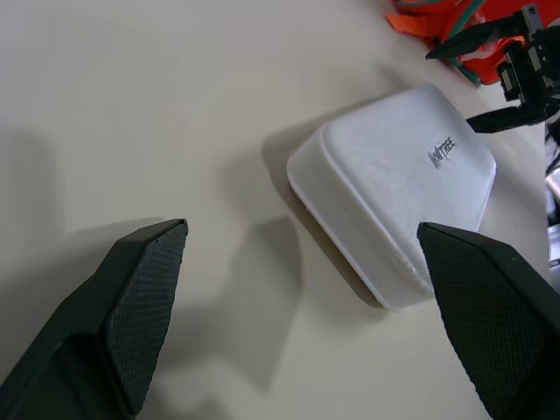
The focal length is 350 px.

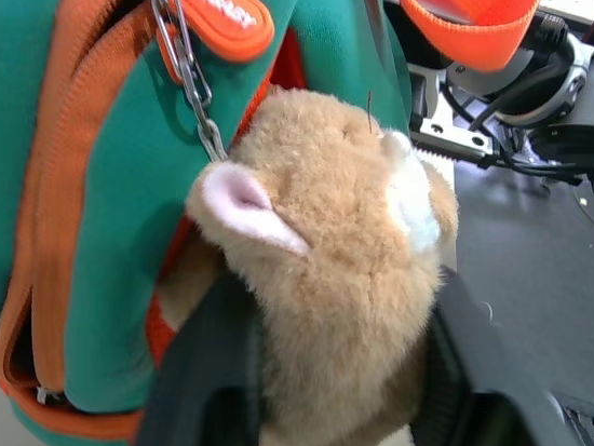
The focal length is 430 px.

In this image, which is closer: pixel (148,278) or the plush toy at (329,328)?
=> The plush toy at (329,328).
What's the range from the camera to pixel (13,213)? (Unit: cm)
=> 9.8 centimetres.
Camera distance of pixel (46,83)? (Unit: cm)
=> 8.6 centimetres.
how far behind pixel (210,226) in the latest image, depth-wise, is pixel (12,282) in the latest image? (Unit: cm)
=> 3.8 centimetres.
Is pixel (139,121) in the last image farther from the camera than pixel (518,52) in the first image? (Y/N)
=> N.
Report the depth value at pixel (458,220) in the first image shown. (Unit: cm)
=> 15.8 centimetres.
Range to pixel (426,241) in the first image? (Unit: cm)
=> 10.0 centimetres.
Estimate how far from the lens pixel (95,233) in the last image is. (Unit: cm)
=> 8.5 centimetres.
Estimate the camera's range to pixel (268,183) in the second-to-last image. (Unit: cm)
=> 15.2 centimetres.
